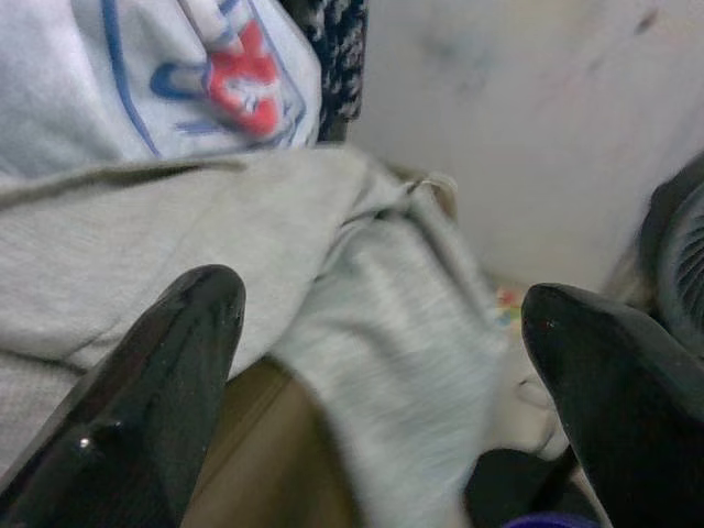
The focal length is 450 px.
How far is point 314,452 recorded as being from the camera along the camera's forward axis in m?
0.169

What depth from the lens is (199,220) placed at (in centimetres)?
17.1

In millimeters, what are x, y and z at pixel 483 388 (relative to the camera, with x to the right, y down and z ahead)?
(67, 66, 236)

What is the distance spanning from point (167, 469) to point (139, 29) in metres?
0.204

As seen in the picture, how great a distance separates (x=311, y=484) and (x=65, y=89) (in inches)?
7.28

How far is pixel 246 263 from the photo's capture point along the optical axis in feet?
0.548

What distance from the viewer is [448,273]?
0.252 metres

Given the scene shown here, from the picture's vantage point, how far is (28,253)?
0.410 feet

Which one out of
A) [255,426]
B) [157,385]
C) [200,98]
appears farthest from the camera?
[200,98]

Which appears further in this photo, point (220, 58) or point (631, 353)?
point (220, 58)

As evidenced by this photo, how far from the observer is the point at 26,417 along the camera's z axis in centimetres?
10.6

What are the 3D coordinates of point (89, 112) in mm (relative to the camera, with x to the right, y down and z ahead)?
(-112, -64, 190)

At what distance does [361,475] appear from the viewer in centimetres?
18.7

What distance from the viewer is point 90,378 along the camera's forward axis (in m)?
0.063

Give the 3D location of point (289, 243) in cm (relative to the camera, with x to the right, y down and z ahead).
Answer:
(-2.7, -0.8, 18.6)

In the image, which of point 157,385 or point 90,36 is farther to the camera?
point 90,36

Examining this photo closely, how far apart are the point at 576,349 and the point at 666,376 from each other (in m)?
0.021

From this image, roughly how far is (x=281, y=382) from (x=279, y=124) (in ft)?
0.557

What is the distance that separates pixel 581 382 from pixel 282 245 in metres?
0.127

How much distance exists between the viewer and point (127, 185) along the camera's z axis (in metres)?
0.174

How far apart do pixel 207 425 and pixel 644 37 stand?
4.564 ft

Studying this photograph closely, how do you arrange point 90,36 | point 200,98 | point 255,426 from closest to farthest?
point 255,426 < point 90,36 < point 200,98
